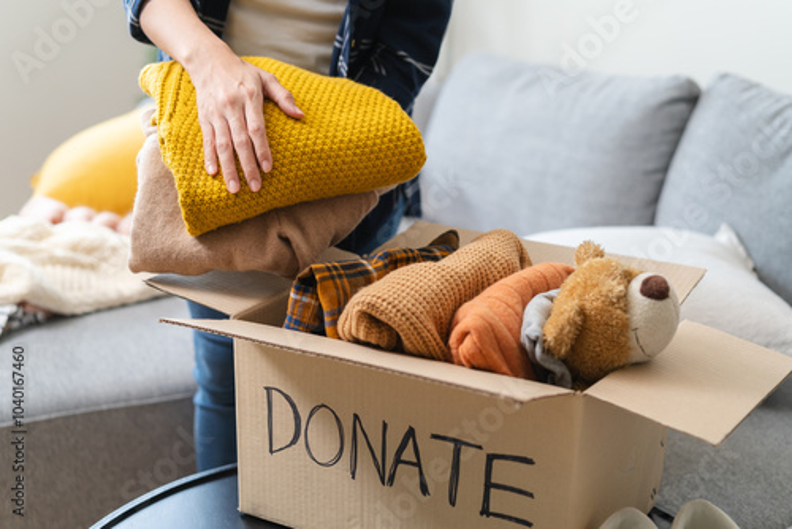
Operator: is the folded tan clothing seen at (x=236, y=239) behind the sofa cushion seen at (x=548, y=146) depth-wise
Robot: No.
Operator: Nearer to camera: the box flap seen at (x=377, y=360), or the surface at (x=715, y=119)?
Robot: The box flap seen at (x=377, y=360).
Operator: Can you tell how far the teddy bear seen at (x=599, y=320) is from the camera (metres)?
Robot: 1.052m.
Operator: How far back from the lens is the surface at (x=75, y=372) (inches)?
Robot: 72.5in.
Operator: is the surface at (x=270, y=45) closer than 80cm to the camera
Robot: No.
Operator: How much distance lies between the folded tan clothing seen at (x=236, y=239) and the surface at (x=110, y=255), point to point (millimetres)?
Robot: 982mm.
